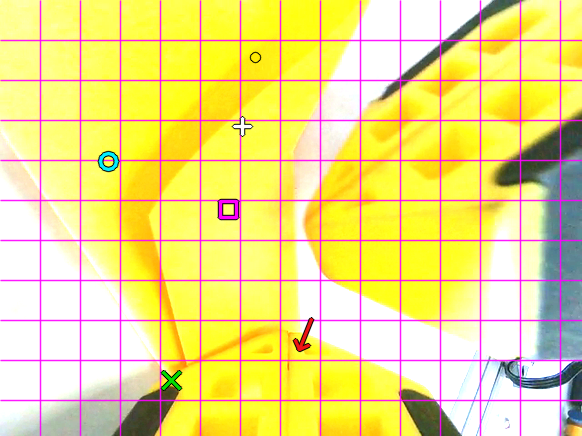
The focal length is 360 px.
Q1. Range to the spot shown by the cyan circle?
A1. The depth of the spot shown by the cyan circle is 6.0 cm.

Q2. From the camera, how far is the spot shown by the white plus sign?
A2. Measured from the camera, the spot shown by the white plus sign is 7.7 cm away.

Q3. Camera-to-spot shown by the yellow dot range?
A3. The spot shown by the yellow dot sits 7.9 cm from the camera.

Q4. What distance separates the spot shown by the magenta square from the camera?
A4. Relative to the camera, the spot shown by the magenta square sits at a depth of 7.7 cm.

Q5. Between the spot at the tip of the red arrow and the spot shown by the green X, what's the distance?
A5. The real-world distance between the spot at the tip of the red arrow and the spot shown by the green X is approximately 2.8 cm.

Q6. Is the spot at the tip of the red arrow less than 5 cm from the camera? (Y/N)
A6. N

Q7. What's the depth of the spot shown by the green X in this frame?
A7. The camera depth at the spot shown by the green X is 6.7 cm.

